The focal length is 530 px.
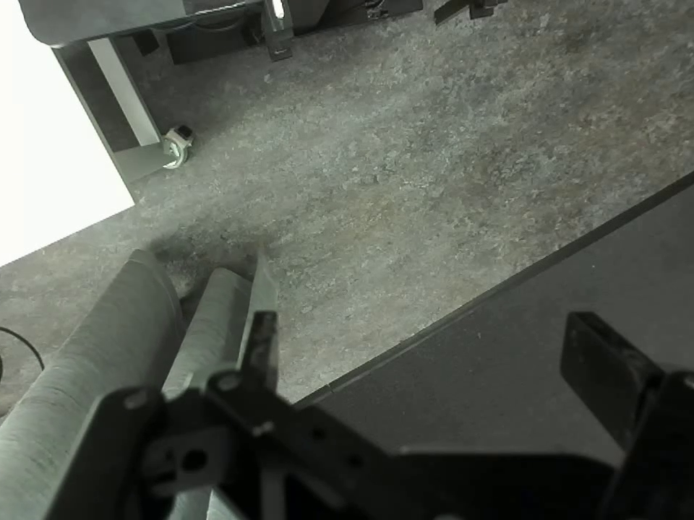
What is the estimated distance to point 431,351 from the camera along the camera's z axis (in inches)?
69.20

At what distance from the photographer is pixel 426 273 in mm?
1674

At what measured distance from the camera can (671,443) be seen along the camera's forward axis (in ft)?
0.300

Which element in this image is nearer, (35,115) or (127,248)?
(35,115)

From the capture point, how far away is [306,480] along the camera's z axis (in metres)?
0.085

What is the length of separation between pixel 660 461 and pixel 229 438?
0.077m

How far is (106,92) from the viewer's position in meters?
1.249

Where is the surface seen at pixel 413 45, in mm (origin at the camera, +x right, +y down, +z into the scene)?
(180, -583, 1457)

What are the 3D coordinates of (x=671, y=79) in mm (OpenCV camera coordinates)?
(947, -529, 1620)

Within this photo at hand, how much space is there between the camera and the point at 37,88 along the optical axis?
1.847 feet

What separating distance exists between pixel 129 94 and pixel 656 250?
1624 mm

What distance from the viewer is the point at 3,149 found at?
582mm

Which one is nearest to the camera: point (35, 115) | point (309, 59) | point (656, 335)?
point (35, 115)

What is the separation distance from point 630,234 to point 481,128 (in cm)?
61.2

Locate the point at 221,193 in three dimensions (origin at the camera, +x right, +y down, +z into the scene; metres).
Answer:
(-0.357, -0.188, 1.488)

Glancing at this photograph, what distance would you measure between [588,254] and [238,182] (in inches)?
44.02

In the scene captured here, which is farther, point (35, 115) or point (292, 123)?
point (292, 123)

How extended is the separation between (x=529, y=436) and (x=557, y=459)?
1.955 m

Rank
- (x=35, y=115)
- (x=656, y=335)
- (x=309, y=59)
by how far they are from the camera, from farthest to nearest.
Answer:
(x=656, y=335)
(x=309, y=59)
(x=35, y=115)

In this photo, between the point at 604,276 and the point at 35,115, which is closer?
the point at 35,115

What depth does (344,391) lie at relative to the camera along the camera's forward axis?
1.753 metres

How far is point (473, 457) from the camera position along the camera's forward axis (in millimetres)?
97

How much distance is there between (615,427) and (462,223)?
1542mm
